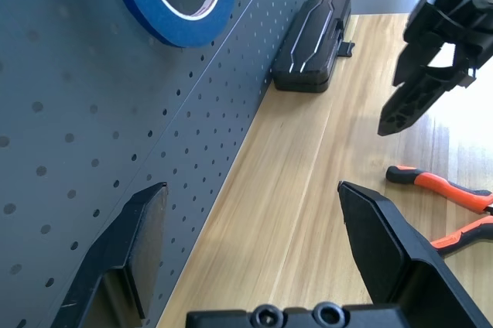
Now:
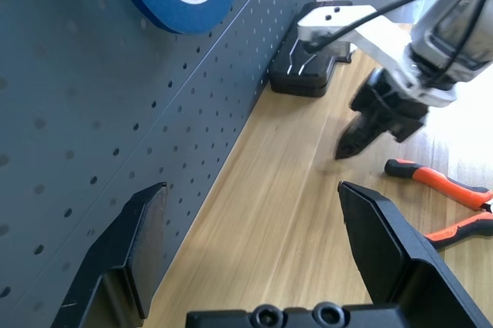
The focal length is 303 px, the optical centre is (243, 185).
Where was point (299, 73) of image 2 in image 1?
[300, 71]
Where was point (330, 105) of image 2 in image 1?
[332, 99]
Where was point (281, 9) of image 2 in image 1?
[280, 10]
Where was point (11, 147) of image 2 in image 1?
[49, 159]
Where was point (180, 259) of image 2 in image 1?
[197, 252]
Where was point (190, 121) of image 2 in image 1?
[199, 125]
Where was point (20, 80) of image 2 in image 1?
[52, 102]
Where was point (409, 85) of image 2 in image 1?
moved
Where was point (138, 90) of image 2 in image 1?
[150, 101]
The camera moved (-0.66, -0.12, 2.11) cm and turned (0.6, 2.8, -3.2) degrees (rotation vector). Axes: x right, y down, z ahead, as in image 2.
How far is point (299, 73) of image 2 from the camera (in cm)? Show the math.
In image 1: (300, 71)
Lens distortion: small
Corrected for the turn = (300, 71) rotated by (-0.6, -2.8, 3.2) degrees = (291, 78)
Shift in x = 291 - 299 = -8 px, too small to triangulate
Depth by eye ~ 40.4 cm
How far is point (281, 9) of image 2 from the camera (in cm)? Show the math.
In image 1: (280, 10)
Lens distortion: small
Corrected for the turn = (280, 10) rotated by (-0.6, -2.8, 3.2) degrees = (274, 17)
Shift in y = 17 - 9 = 8 px, too small to triangulate
Depth by eye ~ 43.3 cm
